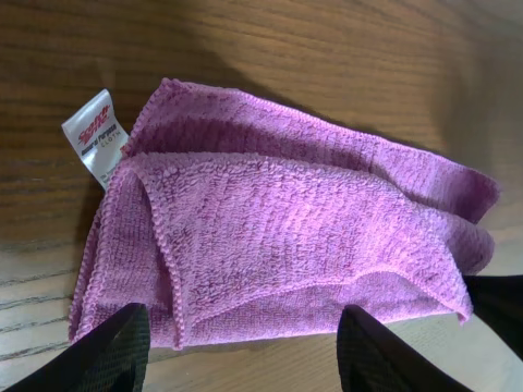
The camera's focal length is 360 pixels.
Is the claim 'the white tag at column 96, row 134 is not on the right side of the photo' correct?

yes

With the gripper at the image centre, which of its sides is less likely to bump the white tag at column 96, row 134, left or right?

right

